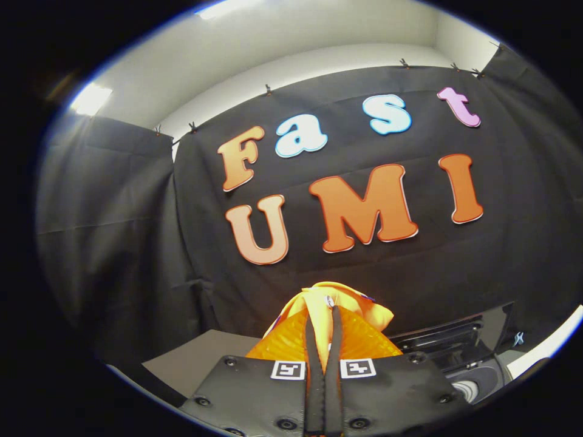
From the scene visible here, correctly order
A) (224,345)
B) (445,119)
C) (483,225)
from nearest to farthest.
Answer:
(224,345) → (483,225) → (445,119)

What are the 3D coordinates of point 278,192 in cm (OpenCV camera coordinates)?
(-5.8, -12.7, 85.2)

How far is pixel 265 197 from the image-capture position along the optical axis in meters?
0.876

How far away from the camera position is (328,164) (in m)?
0.768

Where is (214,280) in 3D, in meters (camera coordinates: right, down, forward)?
(-0.415, 0.360, 0.948)

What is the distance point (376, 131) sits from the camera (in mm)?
698

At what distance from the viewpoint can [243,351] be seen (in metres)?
0.351

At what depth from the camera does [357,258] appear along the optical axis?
0.712 metres

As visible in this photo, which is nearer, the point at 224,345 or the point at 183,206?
the point at 224,345

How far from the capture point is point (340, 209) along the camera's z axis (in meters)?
0.735

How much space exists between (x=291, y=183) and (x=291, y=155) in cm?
15.1

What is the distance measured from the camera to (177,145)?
3.752 feet

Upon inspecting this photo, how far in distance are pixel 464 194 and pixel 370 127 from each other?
0.501m

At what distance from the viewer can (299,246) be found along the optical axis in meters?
0.806

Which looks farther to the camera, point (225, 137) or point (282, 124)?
point (225, 137)

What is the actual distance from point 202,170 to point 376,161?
914 mm

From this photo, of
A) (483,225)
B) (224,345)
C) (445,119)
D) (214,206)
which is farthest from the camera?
(214,206)

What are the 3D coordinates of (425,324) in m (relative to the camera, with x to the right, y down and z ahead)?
(0.553, 0.526, 0.591)

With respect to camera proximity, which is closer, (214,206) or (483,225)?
(483,225)

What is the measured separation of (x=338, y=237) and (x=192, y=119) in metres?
1.431

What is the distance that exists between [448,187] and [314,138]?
60.8cm

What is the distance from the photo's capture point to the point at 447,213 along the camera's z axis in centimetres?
57.5

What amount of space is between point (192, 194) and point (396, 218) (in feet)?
3.311
